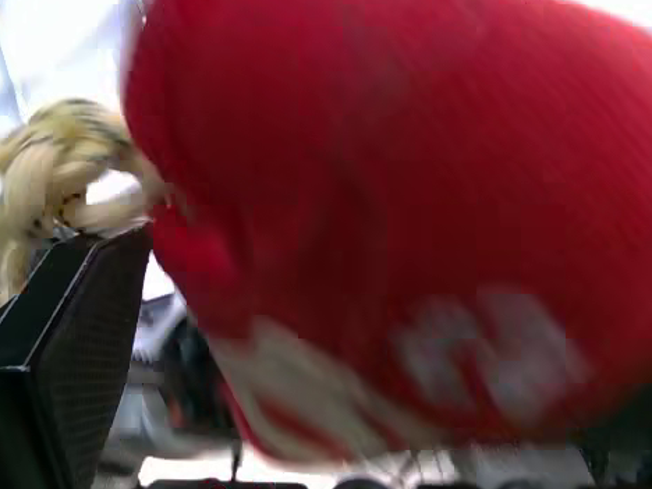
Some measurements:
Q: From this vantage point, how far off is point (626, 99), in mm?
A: approx. 64 mm
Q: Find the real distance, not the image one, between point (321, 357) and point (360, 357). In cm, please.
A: approx. 0.7 cm
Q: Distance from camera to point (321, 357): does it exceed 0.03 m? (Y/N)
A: Y
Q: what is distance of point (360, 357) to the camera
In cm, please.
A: approx. 7.5 cm
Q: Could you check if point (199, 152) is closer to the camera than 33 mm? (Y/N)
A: N
